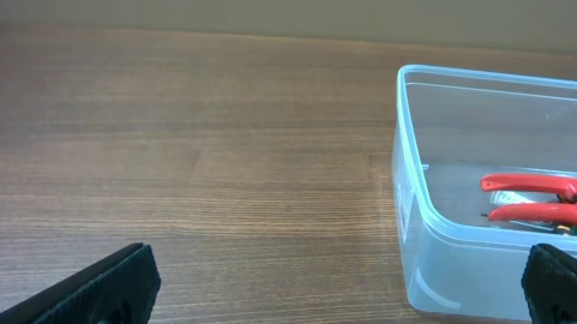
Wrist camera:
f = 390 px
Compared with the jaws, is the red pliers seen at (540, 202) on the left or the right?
right
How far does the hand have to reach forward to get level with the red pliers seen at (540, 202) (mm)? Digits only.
208
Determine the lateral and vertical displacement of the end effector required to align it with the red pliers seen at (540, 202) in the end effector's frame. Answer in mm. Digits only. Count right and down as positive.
[174, 140]
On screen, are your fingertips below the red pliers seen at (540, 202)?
yes
